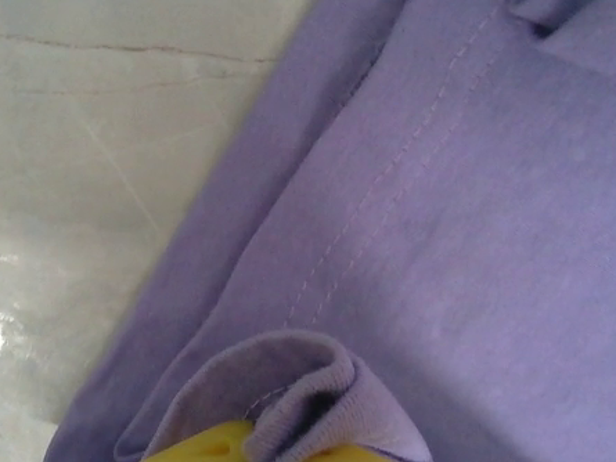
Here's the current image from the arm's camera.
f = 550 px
[INFO] the spot at pixel (31, 300) vs the spot at pixel (613, 321) closest: the spot at pixel (31, 300)
[INFO] point-to-point distance the spot at pixel (294, 20)–the spot at pixel (31, 300): 0.075 meters
[INFO] camera depth of the spot at pixel (370, 134): 0.106 meters
[INFO] depth at the spot at pixel (608, 159): 0.118 meters
[INFO] camera-to-spot at pixel (294, 20) distance: 0.099 meters
[INFO] true distance the spot at pixel (370, 134) to the spot at pixel (608, 159): 0.051 meters
[INFO] distance from camera to the spot at pixel (436, 287): 0.118 meters
